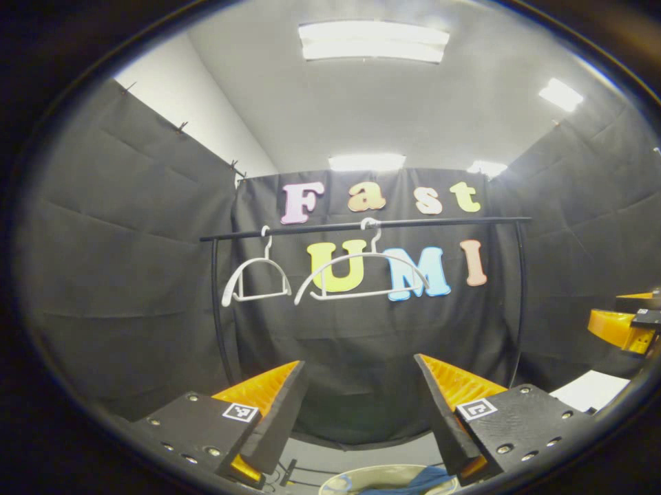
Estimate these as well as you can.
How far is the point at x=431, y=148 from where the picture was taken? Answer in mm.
~2642 mm
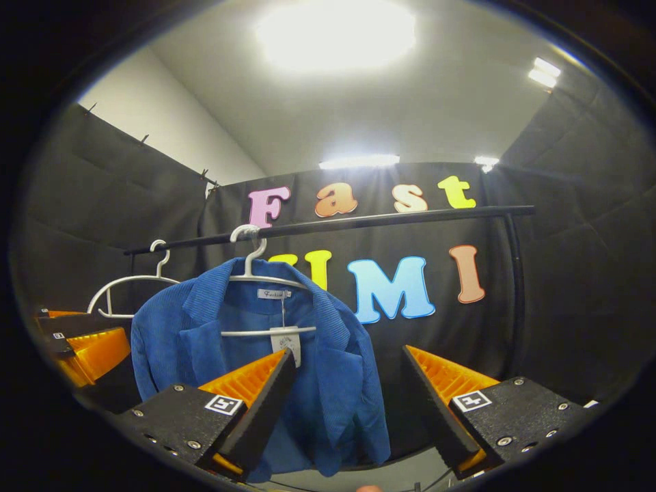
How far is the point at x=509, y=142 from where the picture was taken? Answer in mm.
~1923 mm
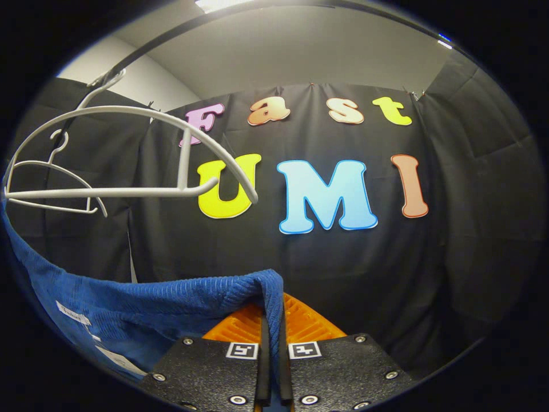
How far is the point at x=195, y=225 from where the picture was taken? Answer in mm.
~708 mm
